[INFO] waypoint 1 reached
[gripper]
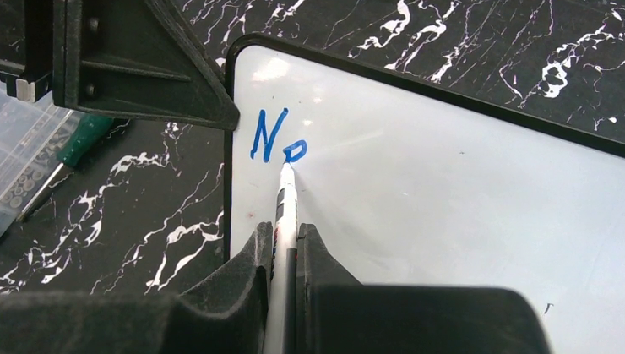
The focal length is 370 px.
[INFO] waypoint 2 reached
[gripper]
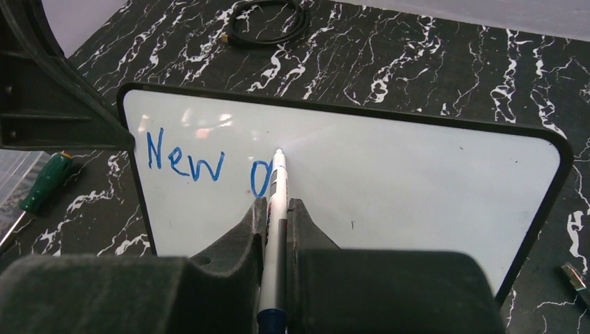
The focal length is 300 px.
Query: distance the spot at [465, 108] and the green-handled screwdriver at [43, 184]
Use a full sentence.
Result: The distance separating the spot at [465, 108] and the green-handled screwdriver at [43, 184] is roughly 23 inches.
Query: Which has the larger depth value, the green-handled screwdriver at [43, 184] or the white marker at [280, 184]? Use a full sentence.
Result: Looking at the green-handled screwdriver at [43, 184] and the white marker at [280, 184], the one further back is the green-handled screwdriver.
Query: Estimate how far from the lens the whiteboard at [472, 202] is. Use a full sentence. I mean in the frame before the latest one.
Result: Looking through the camera, the whiteboard at [472, 202] is about 7 inches away.
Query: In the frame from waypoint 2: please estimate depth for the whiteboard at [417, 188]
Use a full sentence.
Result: The distance from the camera to the whiteboard at [417, 188] is 8 inches.
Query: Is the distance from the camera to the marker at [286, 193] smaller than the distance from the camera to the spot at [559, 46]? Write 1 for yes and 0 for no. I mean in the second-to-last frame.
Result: 1
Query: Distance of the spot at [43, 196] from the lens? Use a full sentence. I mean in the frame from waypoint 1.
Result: The estimated depth of the spot at [43, 196] from the camera is 15 inches.
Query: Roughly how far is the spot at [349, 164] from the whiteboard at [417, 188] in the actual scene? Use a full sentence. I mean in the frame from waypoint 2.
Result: The distance separating the spot at [349, 164] and the whiteboard at [417, 188] is roughly 2 inches.
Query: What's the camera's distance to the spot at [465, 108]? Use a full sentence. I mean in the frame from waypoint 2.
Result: Looking through the camera, the spot at [465, 108] is about 16 inches away.
